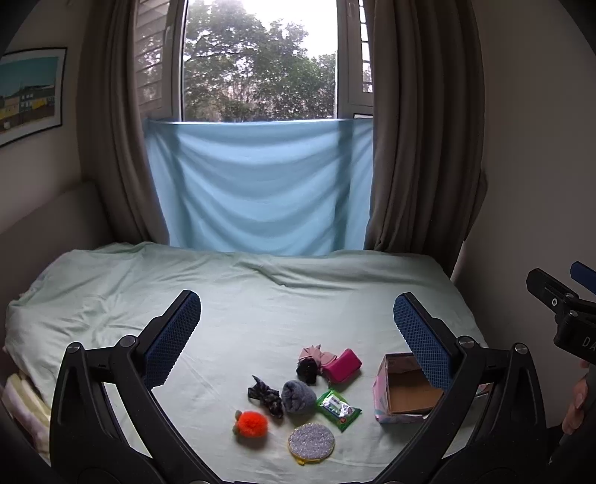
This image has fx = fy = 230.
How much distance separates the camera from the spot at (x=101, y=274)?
Around 77.1cm.

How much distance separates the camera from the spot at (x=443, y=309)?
Around 67.7cm.

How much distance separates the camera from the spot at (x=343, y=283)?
Around 82.6cm.

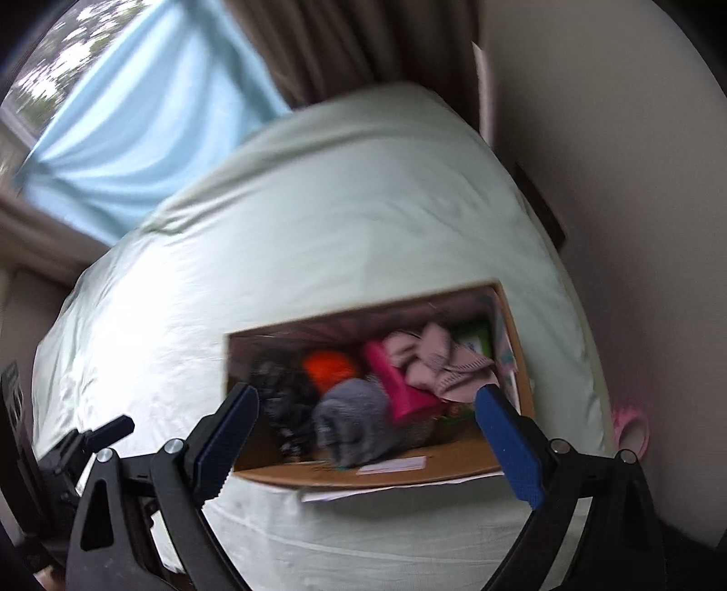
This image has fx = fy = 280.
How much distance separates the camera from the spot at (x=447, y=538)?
Around 21.7cm.

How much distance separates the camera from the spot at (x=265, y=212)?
Around 44.4cm.

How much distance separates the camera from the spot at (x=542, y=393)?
Around 24.2cm.

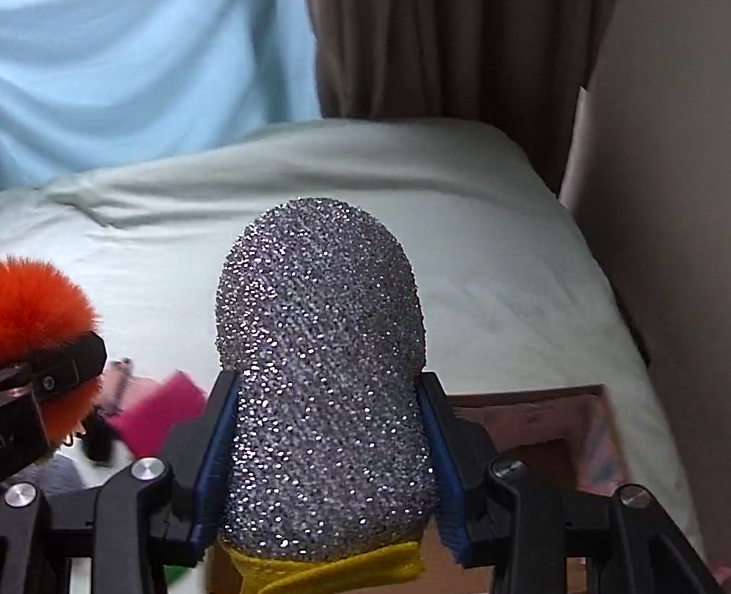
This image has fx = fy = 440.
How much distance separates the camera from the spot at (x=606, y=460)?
Around 27.7cm.

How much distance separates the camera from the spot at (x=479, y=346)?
Around 42.7cm.

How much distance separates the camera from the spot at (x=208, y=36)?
Around 71.9cm.

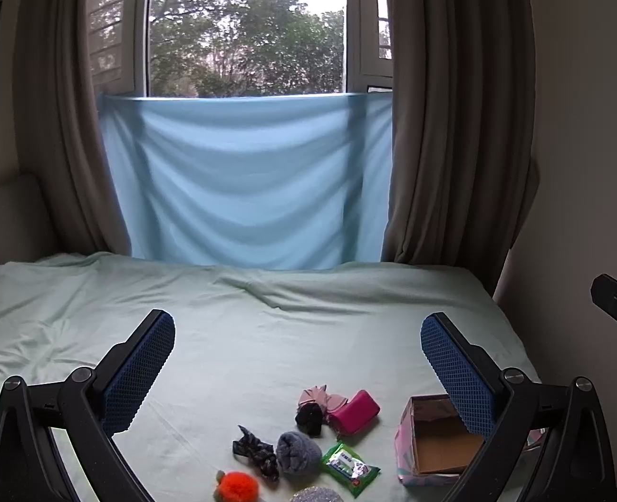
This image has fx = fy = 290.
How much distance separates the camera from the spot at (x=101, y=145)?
Around 76.5cm.

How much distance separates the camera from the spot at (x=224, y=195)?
Around 99.5cm.

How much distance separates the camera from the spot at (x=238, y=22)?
Around 73.4cm.

